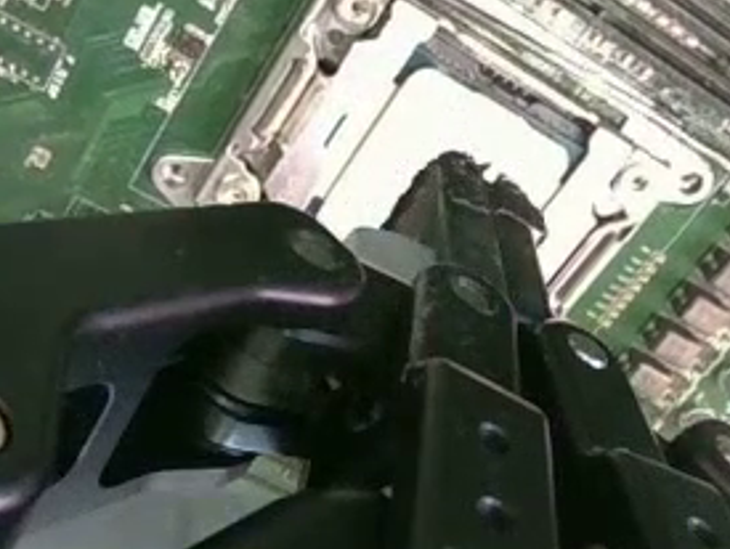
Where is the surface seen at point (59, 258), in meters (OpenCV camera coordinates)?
(-0.026, -0.001, 0.090)

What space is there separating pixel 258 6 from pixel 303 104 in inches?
0.81

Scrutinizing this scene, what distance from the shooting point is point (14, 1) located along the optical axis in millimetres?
203

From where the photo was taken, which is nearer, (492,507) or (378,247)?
(492,507)

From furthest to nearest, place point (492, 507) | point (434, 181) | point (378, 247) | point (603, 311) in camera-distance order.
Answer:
1. point (603, 311)
2. point (434, 181)
3. point (378, 247)
4. point (492, 507)

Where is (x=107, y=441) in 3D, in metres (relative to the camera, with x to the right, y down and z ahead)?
(-0.023, 0.015, 0.096)

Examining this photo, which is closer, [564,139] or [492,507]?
[492,507]

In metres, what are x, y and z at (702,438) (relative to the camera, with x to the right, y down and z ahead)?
(0.038, 0.019, 0.118)

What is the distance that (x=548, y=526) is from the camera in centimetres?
8.4

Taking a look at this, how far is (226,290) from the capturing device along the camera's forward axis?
0.323ft

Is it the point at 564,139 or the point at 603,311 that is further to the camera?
the point at 603,311

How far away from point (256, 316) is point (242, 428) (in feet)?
0.04

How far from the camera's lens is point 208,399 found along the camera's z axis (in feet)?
0.35

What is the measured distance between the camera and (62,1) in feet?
0.67

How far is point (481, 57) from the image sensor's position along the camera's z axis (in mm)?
208

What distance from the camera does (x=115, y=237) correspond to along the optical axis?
0.317 feet

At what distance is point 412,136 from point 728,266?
0.08m

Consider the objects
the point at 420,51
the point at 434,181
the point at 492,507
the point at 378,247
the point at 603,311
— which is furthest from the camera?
the point at 603,311

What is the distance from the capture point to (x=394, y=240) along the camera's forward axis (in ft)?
0.44

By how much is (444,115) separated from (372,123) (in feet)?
0.05

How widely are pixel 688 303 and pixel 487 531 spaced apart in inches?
6.62

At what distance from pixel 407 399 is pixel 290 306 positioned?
15 mm

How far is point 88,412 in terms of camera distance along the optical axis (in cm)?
9.3
